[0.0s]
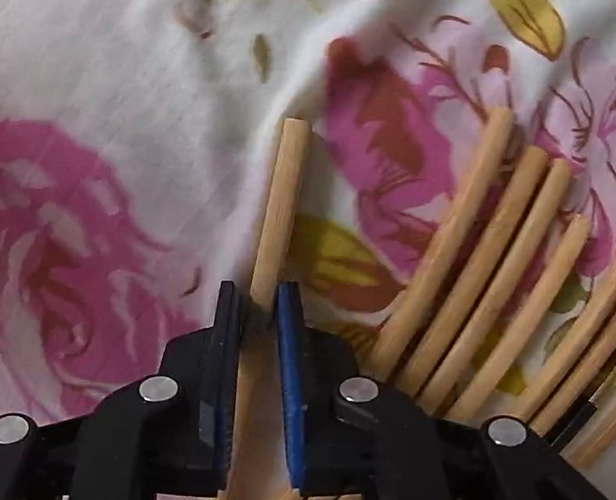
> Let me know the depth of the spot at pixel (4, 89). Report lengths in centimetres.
9 centimeters
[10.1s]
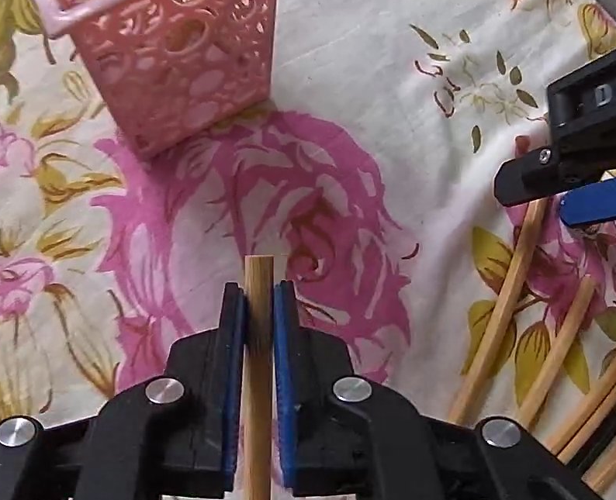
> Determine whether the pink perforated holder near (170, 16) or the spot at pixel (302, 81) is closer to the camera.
the pink perforated holder near (170, 16)
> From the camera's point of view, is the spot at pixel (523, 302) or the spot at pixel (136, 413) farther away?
the spot at pixel (523, 302)
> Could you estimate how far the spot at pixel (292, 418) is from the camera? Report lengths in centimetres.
8 centimeters
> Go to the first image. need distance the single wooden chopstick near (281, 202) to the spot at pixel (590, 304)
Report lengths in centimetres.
8 centimeters
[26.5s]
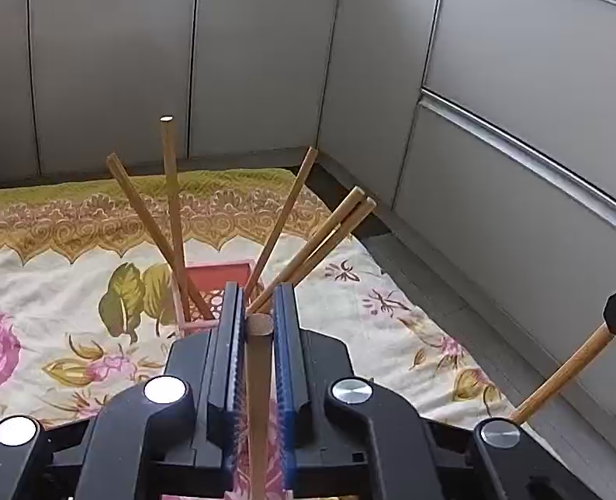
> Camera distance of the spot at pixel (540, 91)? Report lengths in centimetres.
74 centimeters
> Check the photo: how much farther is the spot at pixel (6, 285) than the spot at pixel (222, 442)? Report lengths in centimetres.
39 centimeters
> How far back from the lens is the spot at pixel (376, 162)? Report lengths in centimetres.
121 centimeters
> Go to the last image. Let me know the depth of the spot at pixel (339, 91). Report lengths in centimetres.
128 centimeters
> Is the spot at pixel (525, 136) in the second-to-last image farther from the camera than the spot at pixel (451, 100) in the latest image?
no
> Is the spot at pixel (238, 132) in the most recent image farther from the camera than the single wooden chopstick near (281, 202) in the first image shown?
yes
